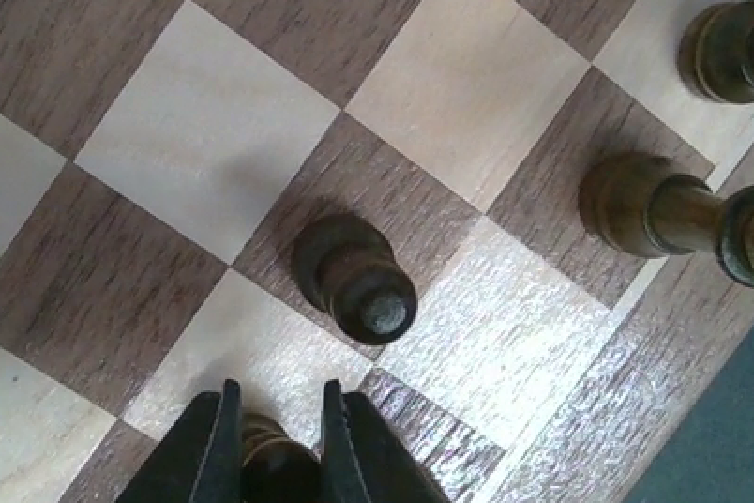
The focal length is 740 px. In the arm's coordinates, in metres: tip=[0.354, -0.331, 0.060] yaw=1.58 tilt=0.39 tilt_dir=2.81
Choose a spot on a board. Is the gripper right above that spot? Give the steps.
Board: pixel (614, 415)
Going straight down, the gripper lands at: (263, 365)
Gap right in the image ~ 0.063 m
Gap up in the image ~ -0.013 m
Image right, in the arm's axes = (cos(yaw), sin(yaw)) = (cos(1.58), sin(1.58)) = (-0.009, 1.000)
Image up, in the arm's axes = (-sin(yaw), cos(yaw)) = (-1.000, -0.009)
Move = gap right * image right + gap up * image up = 0.063 * (-0.009, 1.000) + (-0.013) * (-1.000, -0.009) = (0.012, 0.063) m
Target = tip + move = (0.354, -0.331) + (0.012, 0.063) = (0.366, -0.268) m
Distance to move = sqrt(0.012**2 + 0.063**2) = 0.064 m
Lined up (within 0.02 m)? 0.064 >= 0.02, so no
